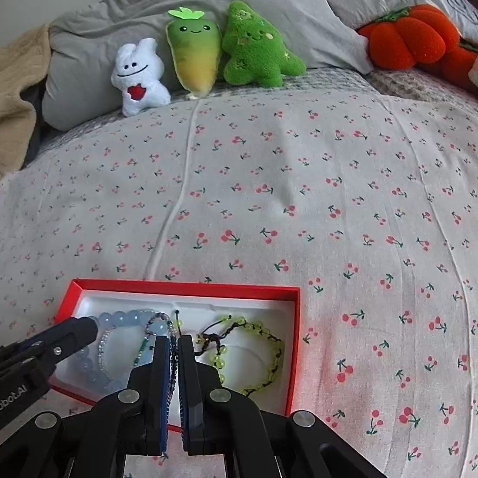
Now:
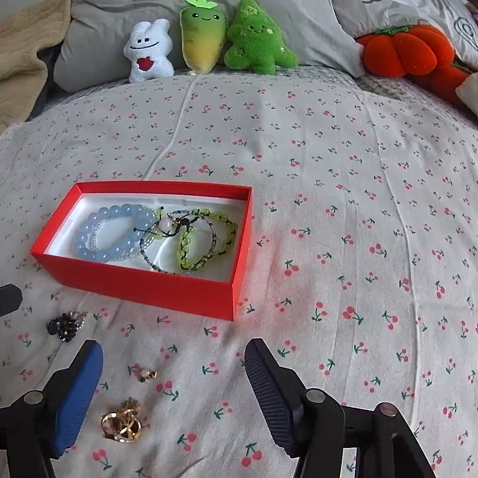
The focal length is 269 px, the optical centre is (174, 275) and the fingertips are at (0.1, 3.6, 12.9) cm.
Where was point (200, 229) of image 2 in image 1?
[235, 345]
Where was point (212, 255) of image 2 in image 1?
[256, 389]
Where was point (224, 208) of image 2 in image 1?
[264, 315]
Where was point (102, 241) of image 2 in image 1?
[112, 361]
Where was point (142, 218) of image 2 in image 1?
[157, 329]
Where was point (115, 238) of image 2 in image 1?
[128, 355]
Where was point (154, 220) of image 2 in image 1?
[172, 333]
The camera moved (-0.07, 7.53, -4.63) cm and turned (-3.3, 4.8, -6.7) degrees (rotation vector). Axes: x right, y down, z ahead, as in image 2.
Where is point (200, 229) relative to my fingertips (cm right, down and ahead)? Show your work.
In image 1: (235, 345)
Lens distortion: small
With the camera's turn undone = (235, 345) rotated by (3.3, -4.8, 6.7) degrees = (204, 333)
Parallax in y = 333 - 229 = 104 px
Pixels from centre = 333 - 275 = 58 px
Depth = (focal length · move down - pixels from centre · move ahead) / parallax = (269 · 7.53 - 58 · (-4.63)) / 104 = (2025.57 - (-268.54)) / 104 = 2294.11 / 104 = 22.1 cm
Right of the camera = (x - centre x) · depth / focal length = (200 - 174) · 22.1 / 269 = 2.1 cm
Down from the camera = (y - centre y) · depth / focal length = (229 - 275) · 22.1 / 269 = -3.8 cm
From the fingertips = (right, down, depth) - fingertips = (2.1, -3.8, 22.1) - (0.1, 3.6, 12.9) = (2.0, -7.4, 9.2) cm
If I closed now, would that point be between the fingertips? no
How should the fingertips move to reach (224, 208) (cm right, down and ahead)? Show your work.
In image 1: (264, 315)
Lens distortion: small
With the camera's turn undone = (264, 315) rotated by (3.3, -4.8, 6.7) degrees = (235, 307)
Parallax in y = 307 - 208 = 99 px
Pixels from centre = 307 - 275 = 32 px
Depth = (focal length · move down - pixels from centre · move ahead) / parallax = (269 · 7.53 - 32 · (-4.63)) / 99 = (2025.57 - (-148.16)) / 99 = 2173.73 / 99 = 22.0 cm
Right of the camera ≈ 4.3 cm
Down from the camera ≈ -5.6 cm
From the fingertips = (right, down, depth) - fingertips = (4.3, -5.6, 22.0) - (0.1, 3.6, 12.9) = (4.2, -9.2, 9.1) cm
If I closed now, would that point be between the fingertips? no
